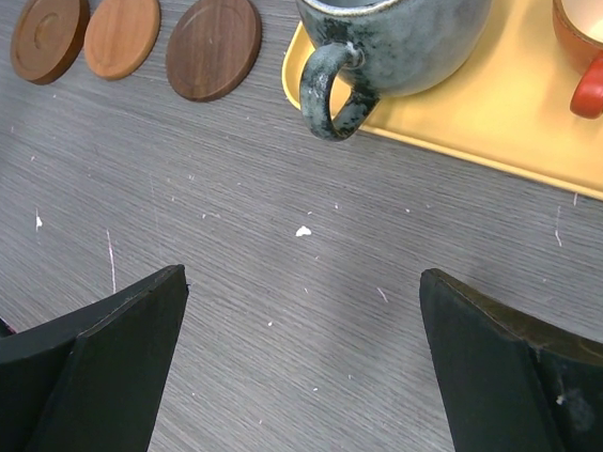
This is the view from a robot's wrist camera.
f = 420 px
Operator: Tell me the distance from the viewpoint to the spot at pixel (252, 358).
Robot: It's 274mm away.
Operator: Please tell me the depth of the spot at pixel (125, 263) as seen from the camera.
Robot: That's 339mm.
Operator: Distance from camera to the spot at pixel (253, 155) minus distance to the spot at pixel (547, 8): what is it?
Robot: My estimate is 75mm.
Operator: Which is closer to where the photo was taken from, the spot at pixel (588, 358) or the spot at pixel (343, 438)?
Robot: The spot at pixel (588, 358) is in front.
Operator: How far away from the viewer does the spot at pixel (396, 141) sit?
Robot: 253mm.
